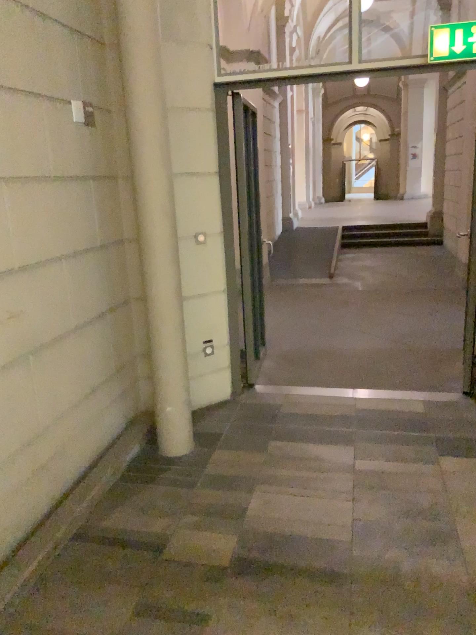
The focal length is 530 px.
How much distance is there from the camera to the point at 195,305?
11.6 ft

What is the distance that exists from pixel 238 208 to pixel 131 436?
1736mm

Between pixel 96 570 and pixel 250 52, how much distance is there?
3.08 m

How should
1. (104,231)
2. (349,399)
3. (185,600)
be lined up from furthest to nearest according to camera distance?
(349,399) > (104,231) > (185,600)

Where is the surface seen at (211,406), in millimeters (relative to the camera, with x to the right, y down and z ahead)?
(-187, 685, 3775)

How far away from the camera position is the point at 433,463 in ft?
9.43

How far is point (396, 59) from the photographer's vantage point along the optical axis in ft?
10.5

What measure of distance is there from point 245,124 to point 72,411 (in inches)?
94.0

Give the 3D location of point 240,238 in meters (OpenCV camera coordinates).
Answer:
(0.03, -0.53, 3.85)

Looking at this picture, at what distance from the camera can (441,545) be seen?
226 cm

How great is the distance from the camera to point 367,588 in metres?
2.06

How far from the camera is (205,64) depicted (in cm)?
338

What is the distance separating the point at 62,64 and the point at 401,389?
3.03 meters

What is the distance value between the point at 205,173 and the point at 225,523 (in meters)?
2.14

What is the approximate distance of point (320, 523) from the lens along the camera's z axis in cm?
245

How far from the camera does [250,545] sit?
2.33m

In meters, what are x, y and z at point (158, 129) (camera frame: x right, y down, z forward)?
(-0.42, -0.97, 2.83)

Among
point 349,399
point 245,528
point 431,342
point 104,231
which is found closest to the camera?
point 245,528

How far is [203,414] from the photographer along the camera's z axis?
3.67 m

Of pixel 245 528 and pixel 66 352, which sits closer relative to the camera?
pixel 245 528

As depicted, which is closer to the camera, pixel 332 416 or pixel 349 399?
pixel 332 416

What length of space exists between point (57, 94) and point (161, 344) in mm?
1413

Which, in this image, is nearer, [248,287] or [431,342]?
[248,287]
